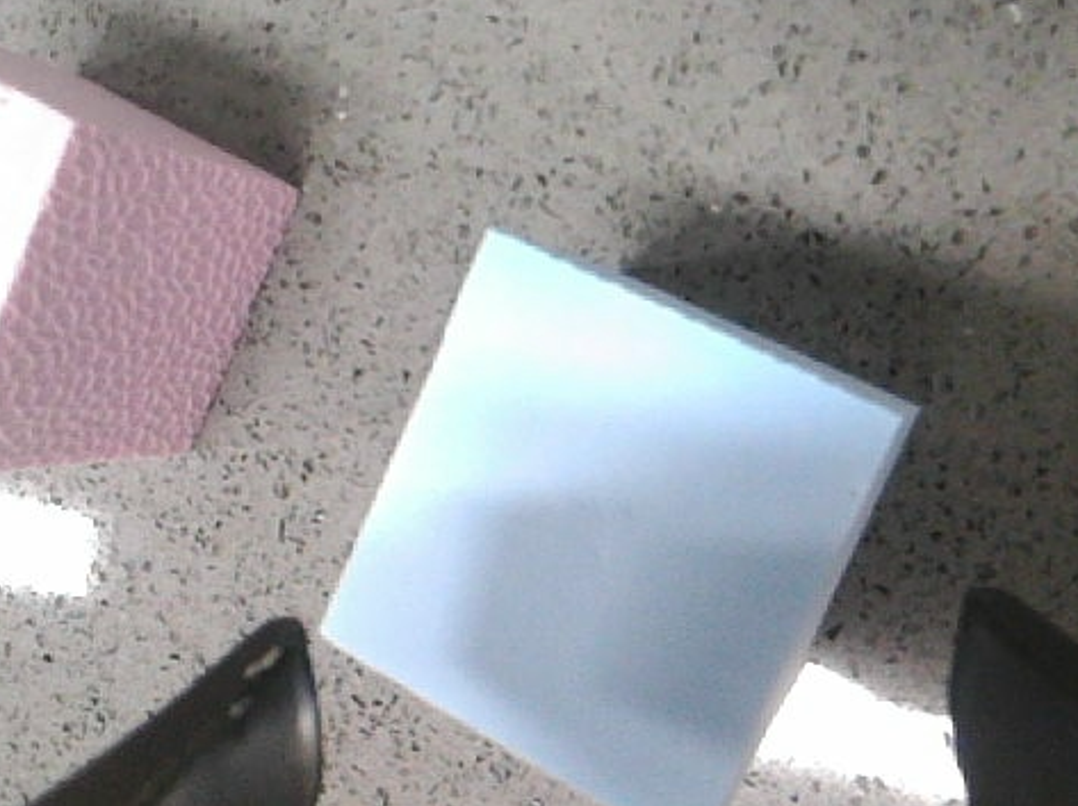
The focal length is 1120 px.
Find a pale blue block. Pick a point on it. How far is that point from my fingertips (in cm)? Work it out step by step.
Where the fingertips would meet: pixel (653, 691), depth ≈ 11.7 cm
Pale blue block: pixel (614, 524), depth ≈ 13.9 cm
Ahead = object depth − fingertip depth = 13.9 − 11.7 = 2.2 cm
Right of the fingertips ≈ -0.4 cm
Down from the fingertips ≈ -1.4 cm
Straight-line distance = √(ahead² + right² + down²) = √(2.2² + (-0.4)² + (-1.4)²) = 2.6 cm
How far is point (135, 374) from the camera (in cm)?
20.4
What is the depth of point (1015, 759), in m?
0.100
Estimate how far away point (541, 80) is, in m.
0.211
